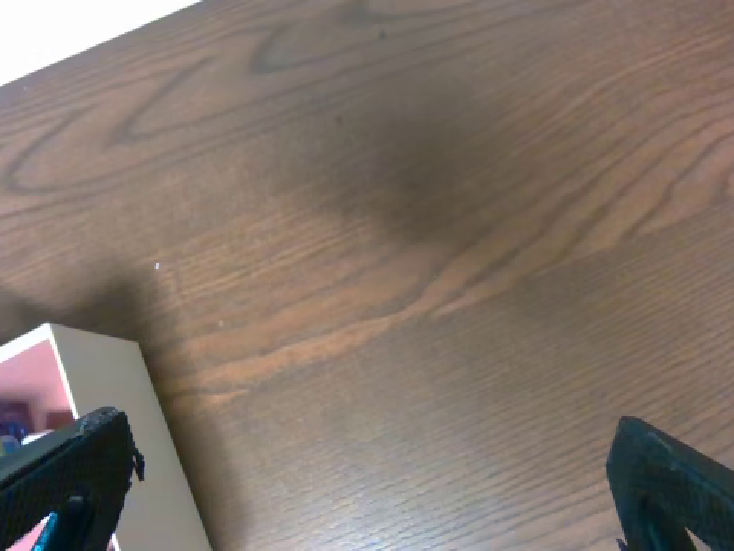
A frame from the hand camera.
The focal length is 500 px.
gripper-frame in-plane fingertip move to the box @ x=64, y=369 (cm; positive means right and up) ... (-16.9, -9.3)
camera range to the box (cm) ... 27.6
